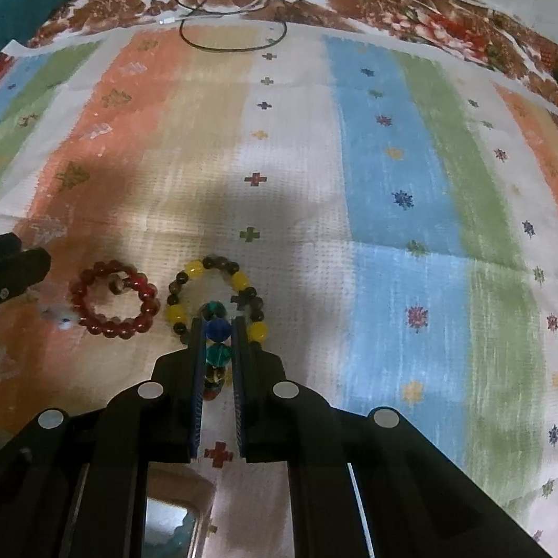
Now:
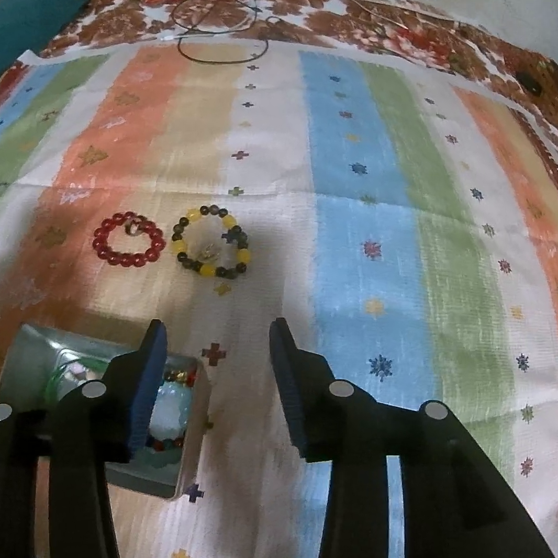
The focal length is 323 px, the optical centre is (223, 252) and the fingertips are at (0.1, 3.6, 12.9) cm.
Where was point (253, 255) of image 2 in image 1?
[270, 330]
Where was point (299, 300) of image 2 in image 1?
[326, 389]
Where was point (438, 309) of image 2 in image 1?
[480, 389]
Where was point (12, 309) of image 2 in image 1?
out of view
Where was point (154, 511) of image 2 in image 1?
out of view
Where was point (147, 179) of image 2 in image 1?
[137, 212]
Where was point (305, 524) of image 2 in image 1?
out of view
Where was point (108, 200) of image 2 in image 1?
[88, 241]
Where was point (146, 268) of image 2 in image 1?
[134, 341]
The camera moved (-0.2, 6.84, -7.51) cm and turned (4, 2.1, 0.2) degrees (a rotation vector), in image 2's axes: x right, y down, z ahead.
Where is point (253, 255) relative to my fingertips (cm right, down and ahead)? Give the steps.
Same point in image 1: (270, 330)
Lens distortion: small
With the camera's turn undone = (270, 330) rotated by (-4, -2.1, -0.2) degrees = (259, 354)
Disparity in y = 354 - 255 = 99 px
Pixels from centre = 354 - 252 = 102 px
Depth = (focal length * move down - pixels from centre * move ahead) / disparity = (323 * 6.84 - 102 * (-7.51)) / 99 = (2209.32 - (-766.02)) / 99 = 2975.34 / 99 = 30.1 cm
Right of the camera = (x - centre x) * depth / focal length = (253 - 223) * 30.1 / 323 = 2.8 cm
Down from the camera = (y - centre y) * depth / focal length = (255 - 252) * 30.1 / 323 = 0.3 cm
Offset = (right, down, depth) - fingertips = (2.8, 0.3, 30.1) - (0.1, 3.6, 12.9) = (2.7, -3.3, 17.2) cm
Would closing now pinch that exact spot? no
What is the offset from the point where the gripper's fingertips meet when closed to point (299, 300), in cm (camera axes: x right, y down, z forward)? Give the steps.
Same point in image 1: (326, 389)
Lens distortion: too large to triangulate
Depth ≈ 26.9 cm
Right of the camera ≈ 6.5 cm
Down from the camera ≈ 4.1 cm
Offset = (right, down, depth) - fingertips = (6.5, 4.1, 26.9) - (0.1, 3.6, 12.9) = (6.4, 0.5, 14.0) cm
Would closing now pinch that exact spot? no
